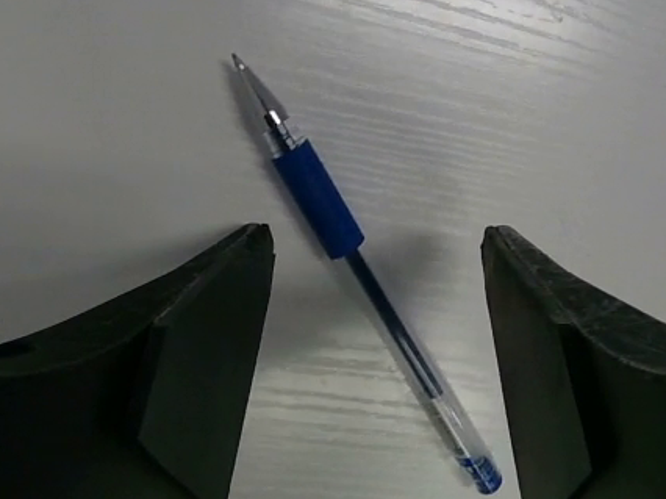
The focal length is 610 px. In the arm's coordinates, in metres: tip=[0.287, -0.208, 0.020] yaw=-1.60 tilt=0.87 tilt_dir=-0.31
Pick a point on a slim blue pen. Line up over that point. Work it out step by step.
Slim blue pen: pixel (316, 196)
Going straight down, the gripper lands at: (367, 233)
Gap right in the picture ≈ -0.013 m
Gap up in the picture ≈ 0.010 m
Picture right, in the arm's axes = (cos(yaw), sin(yaw)) = (cos(-1.60), sin(-1.60)) = (-0.029, -1.000)
Picture up, in the arm's axes = (-sin(yaw), cos(yaw)) = (1.000, -0.029)
Move = gap right × picture right + gap up × picture up = -0.013 × (-0.029, -1.000) + 0.010 × (1.000, -0.029) = (0.010, 0.013) m
New position = tip + move = (0.287, -0.208) + (0.010, 0.013) = (0.297, -0.195) m
Distance to move = √(0.010² + 0.013²) = 0.016 m
Lined up before the move (within 0.02 m)? 0.016 < 0.02, so yes
